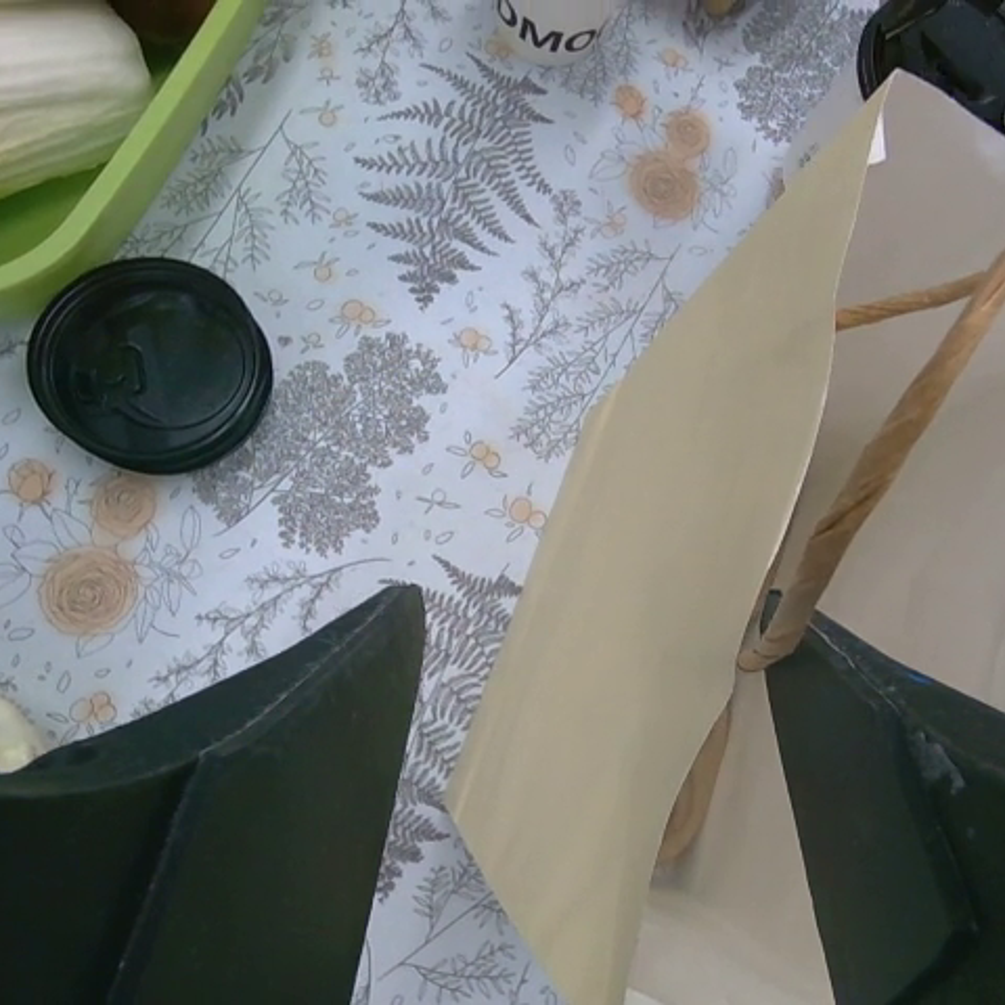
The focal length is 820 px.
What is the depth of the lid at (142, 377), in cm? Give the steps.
Actual size: about 9.2 cm
Endpoints: (88, 451), (217, 278)
Apparent size = sqrt((217 - 88)^2 + (451 - 278)^2) = 216 px
Depth = focal length * actual size / apparent size = 820 * 9.2 / 216 = 34.9 cm
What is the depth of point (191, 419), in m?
0.356
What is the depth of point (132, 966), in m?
0.064
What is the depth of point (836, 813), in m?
0.104
